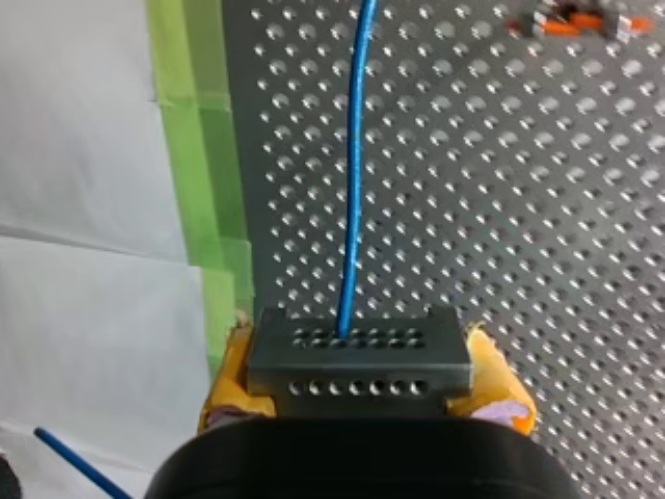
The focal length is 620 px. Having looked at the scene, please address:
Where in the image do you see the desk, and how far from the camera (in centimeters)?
[580,258], 38.2 centimeters

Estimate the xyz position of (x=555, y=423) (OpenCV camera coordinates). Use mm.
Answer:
(159, 123, 438)

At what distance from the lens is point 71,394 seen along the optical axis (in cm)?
59.2

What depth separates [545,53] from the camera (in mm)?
339

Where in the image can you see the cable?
(352,188)

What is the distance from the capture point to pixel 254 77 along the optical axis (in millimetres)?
392

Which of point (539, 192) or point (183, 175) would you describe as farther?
point (183, 175)

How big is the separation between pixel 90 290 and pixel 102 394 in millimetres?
117

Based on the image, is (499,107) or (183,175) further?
(183,175)

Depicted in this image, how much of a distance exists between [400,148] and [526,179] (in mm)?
78

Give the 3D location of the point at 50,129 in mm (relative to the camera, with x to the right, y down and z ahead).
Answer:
(-199, -85, 453)

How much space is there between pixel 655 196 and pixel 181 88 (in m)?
0.29

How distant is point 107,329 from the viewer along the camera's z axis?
53.2 centimetres

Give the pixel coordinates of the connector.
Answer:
(358, 350)

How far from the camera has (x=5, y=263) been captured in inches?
20.79

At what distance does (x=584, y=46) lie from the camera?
332 millimetres

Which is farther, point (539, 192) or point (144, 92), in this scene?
point (144, 92)

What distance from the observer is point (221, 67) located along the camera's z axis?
39.5cm

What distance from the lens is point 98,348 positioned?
1.794 ft

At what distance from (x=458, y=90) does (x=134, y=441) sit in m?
0.44
